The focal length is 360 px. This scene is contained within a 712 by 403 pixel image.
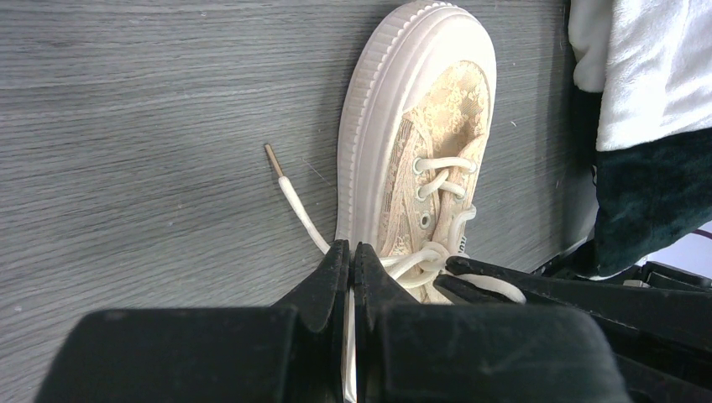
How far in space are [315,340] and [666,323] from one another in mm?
130

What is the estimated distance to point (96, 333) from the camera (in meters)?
0.03

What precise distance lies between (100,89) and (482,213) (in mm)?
288

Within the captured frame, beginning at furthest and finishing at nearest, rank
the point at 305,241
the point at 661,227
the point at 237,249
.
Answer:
the point at 661,227 → the point at 305,241 → the point at 237,249

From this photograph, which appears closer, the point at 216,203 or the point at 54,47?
the point at 54,47

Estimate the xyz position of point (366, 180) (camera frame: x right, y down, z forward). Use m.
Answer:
(0.006, -0.012, 0.196)

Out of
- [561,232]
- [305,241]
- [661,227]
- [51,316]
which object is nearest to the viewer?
[51,316]

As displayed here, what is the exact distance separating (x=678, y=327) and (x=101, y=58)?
0.747 feet

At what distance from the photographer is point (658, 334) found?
11.6 cm

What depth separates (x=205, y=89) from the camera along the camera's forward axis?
168 mm

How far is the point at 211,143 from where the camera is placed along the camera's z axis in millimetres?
175

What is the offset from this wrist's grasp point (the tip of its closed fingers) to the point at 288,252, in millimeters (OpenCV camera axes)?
(-38, 11, 66)

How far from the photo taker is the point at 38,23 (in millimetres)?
130

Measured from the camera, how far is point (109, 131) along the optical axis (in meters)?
0.15

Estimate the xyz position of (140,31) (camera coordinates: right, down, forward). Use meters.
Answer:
(-0.089, -0.071, 0.148)

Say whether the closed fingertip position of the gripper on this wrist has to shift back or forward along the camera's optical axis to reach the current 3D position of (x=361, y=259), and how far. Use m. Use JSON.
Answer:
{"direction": "back", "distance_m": 0.032}

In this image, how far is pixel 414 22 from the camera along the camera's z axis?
0.18 metres

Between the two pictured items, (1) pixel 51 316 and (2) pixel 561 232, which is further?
(2) pixel 561 232

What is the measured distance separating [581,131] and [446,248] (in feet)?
0.87

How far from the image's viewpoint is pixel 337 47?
203 mm

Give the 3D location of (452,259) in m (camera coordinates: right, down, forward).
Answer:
(0.045, 0.025, 0.167)

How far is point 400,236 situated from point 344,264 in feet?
0.28

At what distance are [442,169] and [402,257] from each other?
0.06m

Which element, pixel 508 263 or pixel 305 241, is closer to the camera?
pixel 305 241

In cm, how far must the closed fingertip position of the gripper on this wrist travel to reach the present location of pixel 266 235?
7.3

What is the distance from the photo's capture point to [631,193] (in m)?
0.33

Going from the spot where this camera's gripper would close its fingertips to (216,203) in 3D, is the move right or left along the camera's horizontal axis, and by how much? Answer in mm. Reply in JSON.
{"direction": "left", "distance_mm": 68}
